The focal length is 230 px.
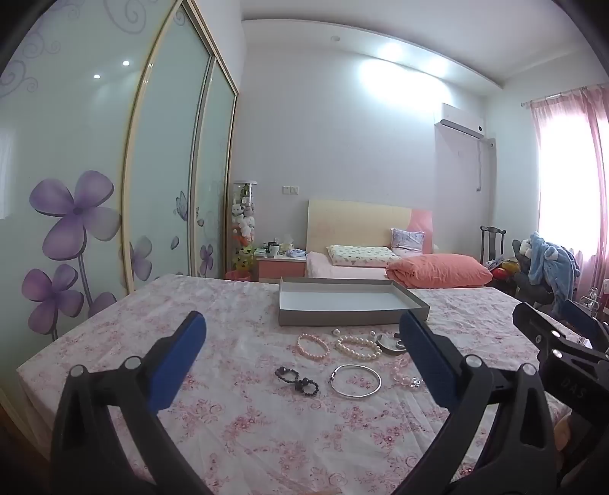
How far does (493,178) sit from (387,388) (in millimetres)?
3610

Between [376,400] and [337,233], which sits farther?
[337,233]

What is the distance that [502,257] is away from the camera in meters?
1.999

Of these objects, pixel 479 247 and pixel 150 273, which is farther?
pixel 479 247

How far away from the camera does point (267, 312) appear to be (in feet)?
1.565

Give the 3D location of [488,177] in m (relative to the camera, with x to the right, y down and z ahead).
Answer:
(2.704, -1.034, 2.508)

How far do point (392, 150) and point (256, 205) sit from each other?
166.9 centimetres

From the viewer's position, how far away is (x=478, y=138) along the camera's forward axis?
7.691 ft

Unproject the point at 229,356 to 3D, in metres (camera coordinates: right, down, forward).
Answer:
(-0.112, 0.162, 0.311)

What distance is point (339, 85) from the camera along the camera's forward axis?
2251mm

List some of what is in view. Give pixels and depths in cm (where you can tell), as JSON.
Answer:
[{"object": "white pearl bracelet", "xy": [358, 347]}, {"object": "sliding wardrobe", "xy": [95, 190]}, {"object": "orange pillow", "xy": [438, 270], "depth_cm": 132.6}, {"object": "pink pearl bracelet", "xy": [313, 345]}, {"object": "empty grey tray", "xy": [350, 318], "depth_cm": 43.0}, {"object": "black bead bracelet", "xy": [300, 384]}]

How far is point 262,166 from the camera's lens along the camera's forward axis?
93.82 inches

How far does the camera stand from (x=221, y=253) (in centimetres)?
235.4

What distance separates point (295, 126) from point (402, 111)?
1.337 m

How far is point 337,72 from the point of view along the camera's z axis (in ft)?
7.274

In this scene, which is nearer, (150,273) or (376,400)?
(376,400)

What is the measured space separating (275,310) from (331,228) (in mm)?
2008

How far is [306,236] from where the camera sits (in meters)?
2.473
